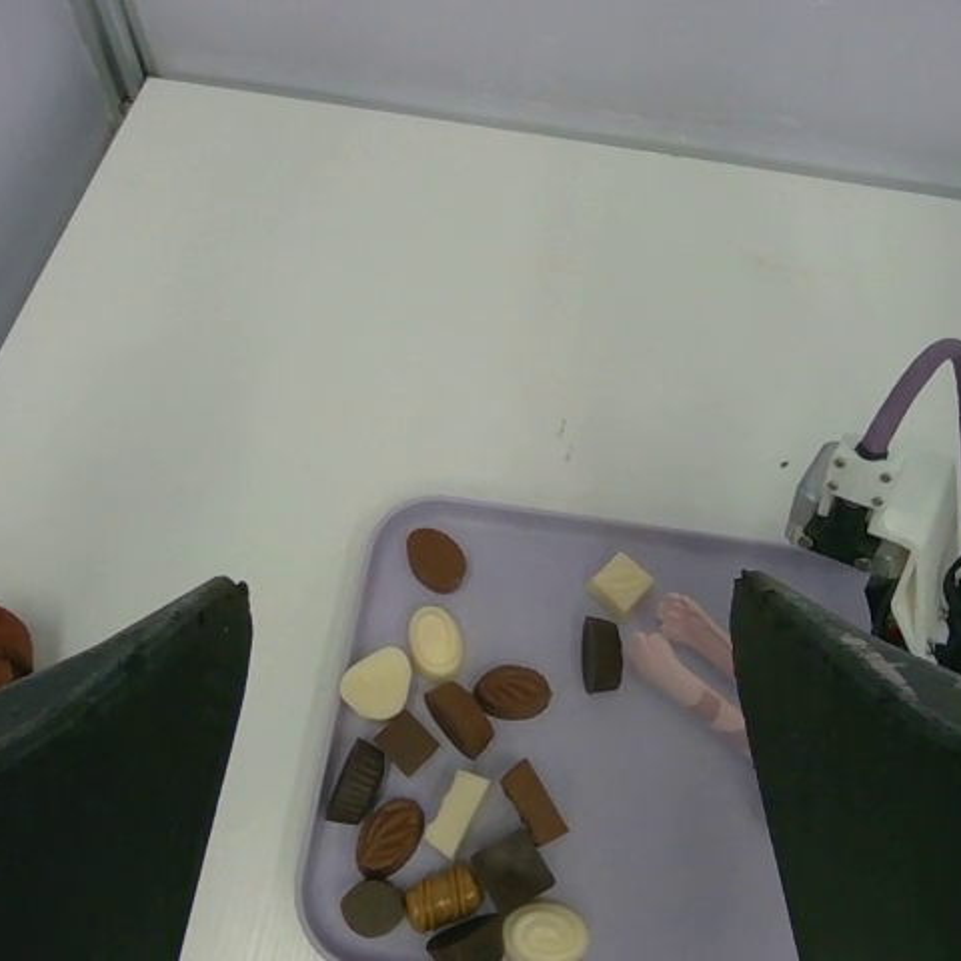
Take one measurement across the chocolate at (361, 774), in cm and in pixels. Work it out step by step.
Real size ≈ 3.5 cm
Edges: (342, 822), (374, 744)
Apparent size = √((374 − 342)² + (822 − 744)²) = 84 px
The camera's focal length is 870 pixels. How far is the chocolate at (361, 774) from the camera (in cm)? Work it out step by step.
Depth = focal length × real size / apparent size = 870 × 3.5 / 84 = 36.2 cm
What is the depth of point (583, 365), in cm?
51.2
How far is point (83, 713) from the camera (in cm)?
8.8
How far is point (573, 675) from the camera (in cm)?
42.0
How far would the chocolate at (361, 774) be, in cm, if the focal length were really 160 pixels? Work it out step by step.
Depth = focal length × real size / apparent size = 160 × 3.5 / 84 = 6.7 cm
